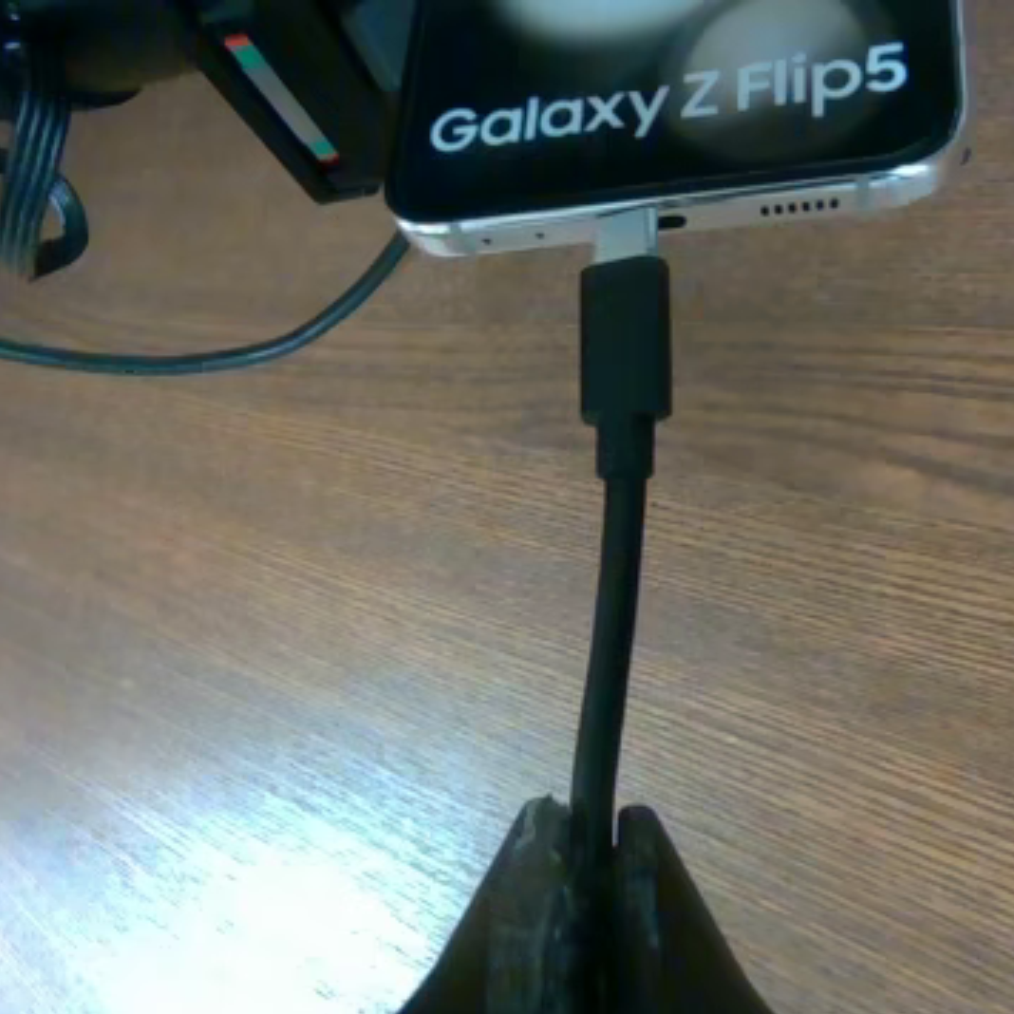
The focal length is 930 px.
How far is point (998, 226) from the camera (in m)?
0.220
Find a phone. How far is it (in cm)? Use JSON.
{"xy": [730, 112], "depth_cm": 10.9}
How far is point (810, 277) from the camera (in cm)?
24.5
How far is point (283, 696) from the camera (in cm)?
32.4
